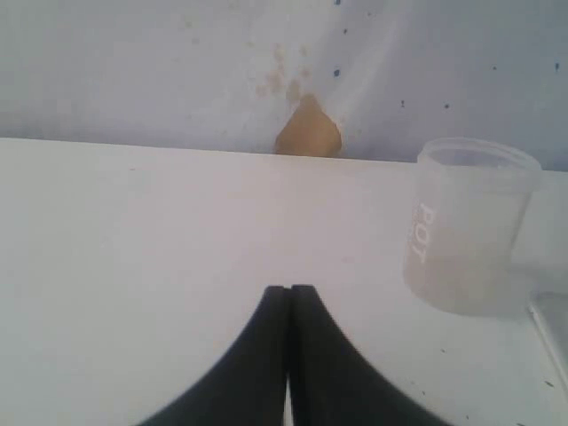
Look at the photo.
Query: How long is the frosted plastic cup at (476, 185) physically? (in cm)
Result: 15.6
